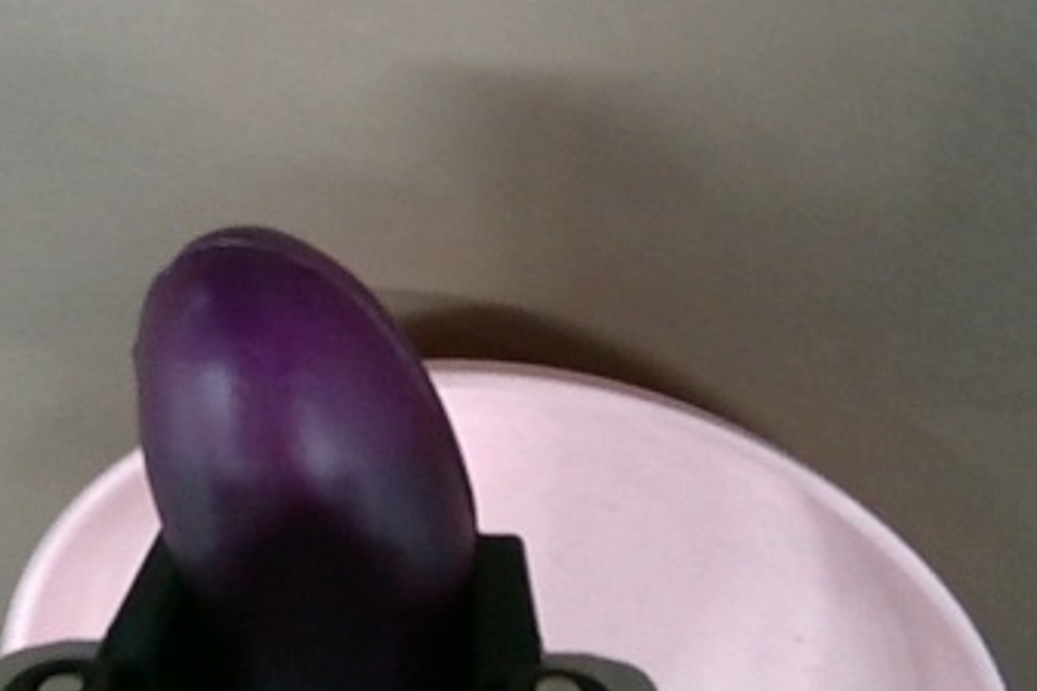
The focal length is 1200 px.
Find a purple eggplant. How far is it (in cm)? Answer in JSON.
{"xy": [313, 488], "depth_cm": 12.4}
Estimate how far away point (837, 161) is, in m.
0.200
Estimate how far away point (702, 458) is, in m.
0.213
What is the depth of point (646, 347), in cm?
21.9
